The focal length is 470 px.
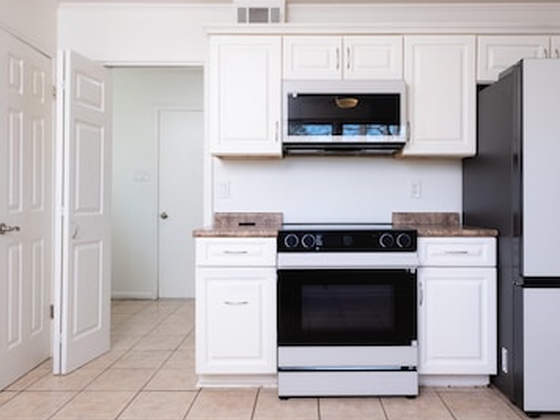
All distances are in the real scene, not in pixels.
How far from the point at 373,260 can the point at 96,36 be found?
2.51m

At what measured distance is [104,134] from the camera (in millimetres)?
3353

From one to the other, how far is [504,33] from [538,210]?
48.6 inches

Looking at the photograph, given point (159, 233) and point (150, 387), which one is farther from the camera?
point (159, 233)

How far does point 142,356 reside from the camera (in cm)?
331

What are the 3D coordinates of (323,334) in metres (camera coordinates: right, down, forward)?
(0.24, 0.69, 2.57)

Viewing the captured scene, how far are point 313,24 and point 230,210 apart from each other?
1.32 m

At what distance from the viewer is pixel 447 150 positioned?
2.89m

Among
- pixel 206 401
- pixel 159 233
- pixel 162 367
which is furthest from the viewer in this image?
pixel 159 233

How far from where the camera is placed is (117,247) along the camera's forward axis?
513cm

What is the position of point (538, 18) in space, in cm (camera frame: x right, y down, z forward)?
(184, -135, 326)

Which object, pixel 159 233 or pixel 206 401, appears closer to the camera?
pixel 206 401

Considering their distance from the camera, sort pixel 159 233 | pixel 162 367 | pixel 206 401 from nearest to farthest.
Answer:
pixel 206 401
pixel 162 367
pixel 159 233

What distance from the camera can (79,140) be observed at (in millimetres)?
3043

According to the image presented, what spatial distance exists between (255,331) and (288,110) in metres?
1.30

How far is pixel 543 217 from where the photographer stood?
2270 millimetres

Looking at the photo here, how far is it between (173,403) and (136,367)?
677 mm

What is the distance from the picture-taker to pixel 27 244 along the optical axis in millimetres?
2952

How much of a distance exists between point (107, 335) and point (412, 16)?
313cm

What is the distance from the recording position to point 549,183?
2.26 metres

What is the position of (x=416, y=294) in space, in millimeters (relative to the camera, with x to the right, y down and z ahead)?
(752, 468, 2542)

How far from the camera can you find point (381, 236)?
8.39ft

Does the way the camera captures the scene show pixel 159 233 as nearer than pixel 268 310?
No
